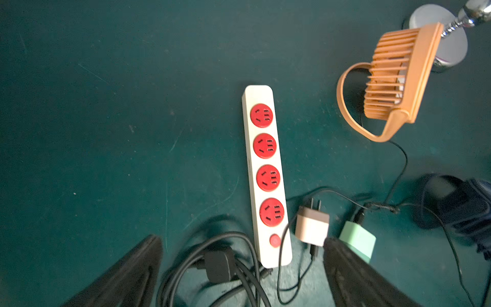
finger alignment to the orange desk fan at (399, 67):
right: 20.7 centimetres, up: 7.6 centimetres
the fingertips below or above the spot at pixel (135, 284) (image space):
above
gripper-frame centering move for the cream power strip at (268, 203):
right: 3.6 centimetres, down: 8.3 centimetres
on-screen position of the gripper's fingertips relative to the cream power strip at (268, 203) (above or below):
below
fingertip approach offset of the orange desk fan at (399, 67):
18.4 centimetres
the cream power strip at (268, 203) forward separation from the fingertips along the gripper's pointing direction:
12.0 centimetres
